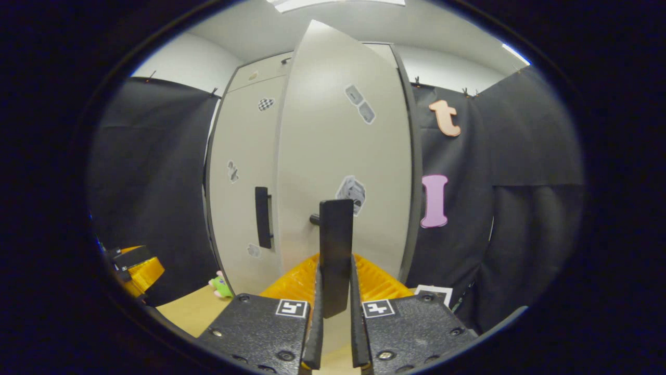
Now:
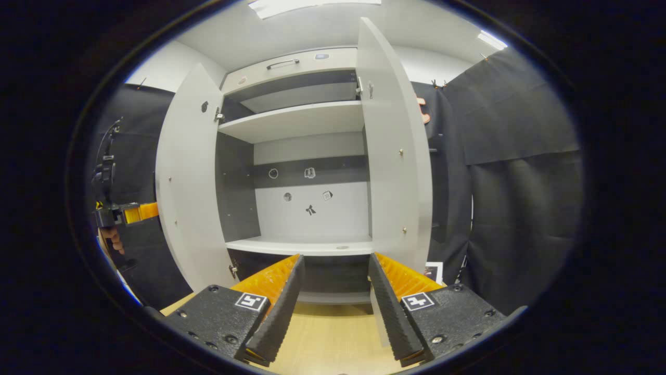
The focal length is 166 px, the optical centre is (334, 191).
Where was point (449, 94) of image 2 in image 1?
[481, 105]
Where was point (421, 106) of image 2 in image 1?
[452, 116]
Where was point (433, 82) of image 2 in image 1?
[464, 91]
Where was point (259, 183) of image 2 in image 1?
hidden
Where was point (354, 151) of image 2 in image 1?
hidden
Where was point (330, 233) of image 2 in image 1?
hidden
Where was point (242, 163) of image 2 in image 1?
hidden
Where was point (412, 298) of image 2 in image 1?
on the gripper
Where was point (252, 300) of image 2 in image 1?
on the gripper
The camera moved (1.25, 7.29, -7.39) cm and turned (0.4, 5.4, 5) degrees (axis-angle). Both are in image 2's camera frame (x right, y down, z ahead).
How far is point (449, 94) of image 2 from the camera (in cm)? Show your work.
Same point in image 1: (481, 105)
Lens distortion: too large to triangulate
Depth by eye ≈ 76.6 cm
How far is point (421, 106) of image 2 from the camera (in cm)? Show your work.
Same point in image 1: (452, 116)
Lens distortion: too large to triangulate
Depth by eye ≈ 84.3 cm
